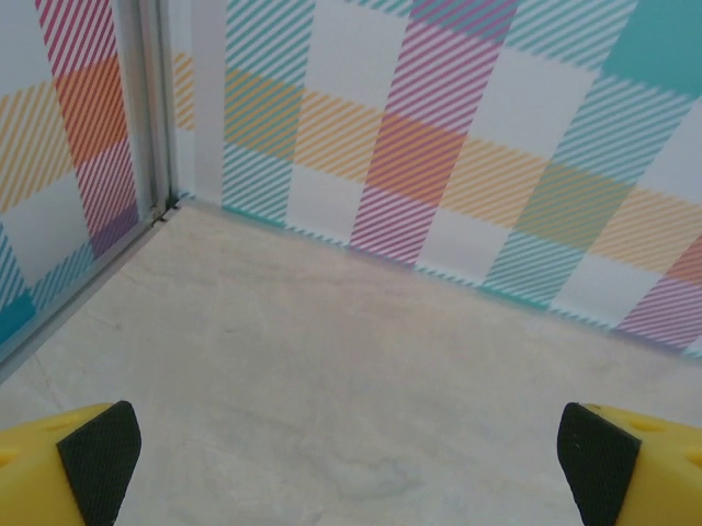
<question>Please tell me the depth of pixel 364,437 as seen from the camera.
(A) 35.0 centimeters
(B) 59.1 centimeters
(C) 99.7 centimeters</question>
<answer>(A)</answer>
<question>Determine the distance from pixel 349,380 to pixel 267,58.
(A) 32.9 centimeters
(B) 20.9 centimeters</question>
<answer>(A)</answer>
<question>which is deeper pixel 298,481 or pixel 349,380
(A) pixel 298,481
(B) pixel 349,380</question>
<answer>(B)</answer>
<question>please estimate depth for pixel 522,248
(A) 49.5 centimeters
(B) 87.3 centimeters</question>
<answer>(A)</answer>
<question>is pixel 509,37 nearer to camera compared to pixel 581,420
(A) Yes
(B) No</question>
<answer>(B)</answer>
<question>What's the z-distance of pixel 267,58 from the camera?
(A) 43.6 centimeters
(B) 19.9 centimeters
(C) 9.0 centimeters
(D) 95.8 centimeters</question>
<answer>(A)</answer>
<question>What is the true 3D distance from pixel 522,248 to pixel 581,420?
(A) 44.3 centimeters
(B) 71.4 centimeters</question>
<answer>(A)</answer>
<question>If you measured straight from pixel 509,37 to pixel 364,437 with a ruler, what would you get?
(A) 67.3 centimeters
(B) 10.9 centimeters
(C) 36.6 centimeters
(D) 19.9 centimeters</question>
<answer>(C)</answer>
